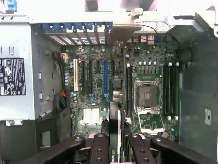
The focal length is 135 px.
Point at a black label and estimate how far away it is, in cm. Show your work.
Pixel: (12, 76)
Edges: (12, 57), (13, 95)
Size in pixels = sqrt((13 - 12)^2 + (95 - 57)^2) = 38 px
Physical size: about 6.4 cm
Depth = focal length * physical size / size in pixels = 135 * 6.4 / 38 = 22.7 cm
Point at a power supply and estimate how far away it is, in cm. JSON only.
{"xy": [19, 107], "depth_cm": 23.0}
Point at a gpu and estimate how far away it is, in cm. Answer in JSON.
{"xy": [115, 134], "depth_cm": 12.7}
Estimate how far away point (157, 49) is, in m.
0.37
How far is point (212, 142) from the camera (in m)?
0.25
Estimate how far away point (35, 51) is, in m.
0.24
